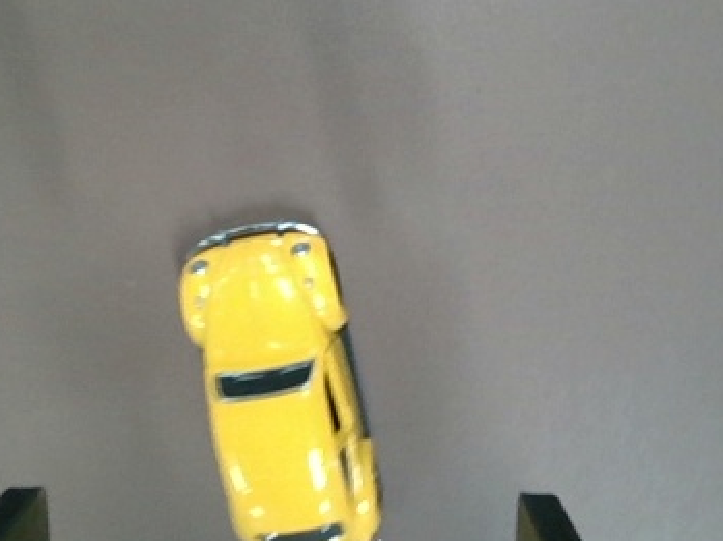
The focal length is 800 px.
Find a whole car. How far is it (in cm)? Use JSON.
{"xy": [280, 399], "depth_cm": 22.2}
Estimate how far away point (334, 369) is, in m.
0.233
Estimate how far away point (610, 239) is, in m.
0.244
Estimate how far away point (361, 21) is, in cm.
23.7
